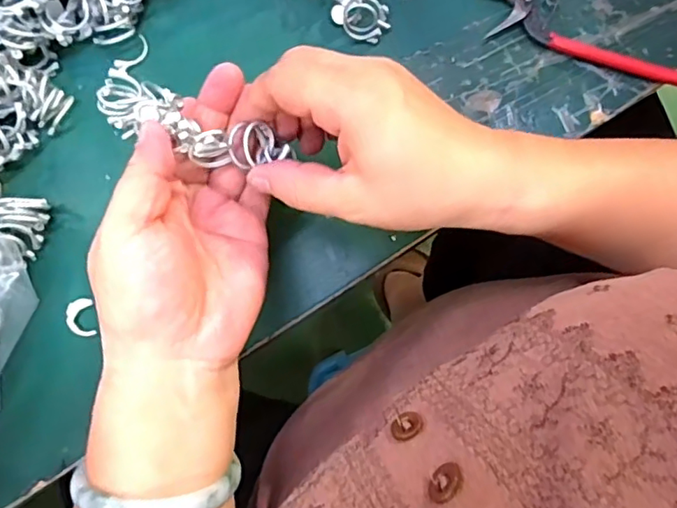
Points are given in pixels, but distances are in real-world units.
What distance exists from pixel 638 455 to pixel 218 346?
6.24 inches

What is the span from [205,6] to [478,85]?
0.595 feet

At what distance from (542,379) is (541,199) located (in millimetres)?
84

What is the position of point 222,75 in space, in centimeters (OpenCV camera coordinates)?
(-5.5, -8.5, 26.3)

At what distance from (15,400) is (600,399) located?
311mm

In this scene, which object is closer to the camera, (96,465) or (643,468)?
(643,468)

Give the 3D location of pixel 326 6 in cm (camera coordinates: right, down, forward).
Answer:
(-0.7, -15.5, 33.9)

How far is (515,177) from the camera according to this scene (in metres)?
0.235

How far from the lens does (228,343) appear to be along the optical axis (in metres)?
0.242

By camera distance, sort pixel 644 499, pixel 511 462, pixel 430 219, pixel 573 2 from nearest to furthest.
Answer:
pixel 644 499
pixel 511 462
pixel 430 219
pixel 573 2

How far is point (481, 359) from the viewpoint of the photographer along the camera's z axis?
0.727ft

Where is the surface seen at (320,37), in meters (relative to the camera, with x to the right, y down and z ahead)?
(-0.011, -0.137, 0.343)

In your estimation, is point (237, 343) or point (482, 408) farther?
point (237, 343)

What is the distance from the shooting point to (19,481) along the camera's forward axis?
0.330 m

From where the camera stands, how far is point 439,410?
21.4 cm

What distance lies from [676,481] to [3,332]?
33.2 centimetres

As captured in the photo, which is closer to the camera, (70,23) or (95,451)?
(95,451)

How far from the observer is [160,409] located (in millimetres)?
230

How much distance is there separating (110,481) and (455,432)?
0.139 meters

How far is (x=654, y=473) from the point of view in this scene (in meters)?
0.155

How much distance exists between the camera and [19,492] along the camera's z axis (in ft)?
1.079

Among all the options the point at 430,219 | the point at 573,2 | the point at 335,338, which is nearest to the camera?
the point at 430,219

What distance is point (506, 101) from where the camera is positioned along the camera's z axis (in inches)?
12.77
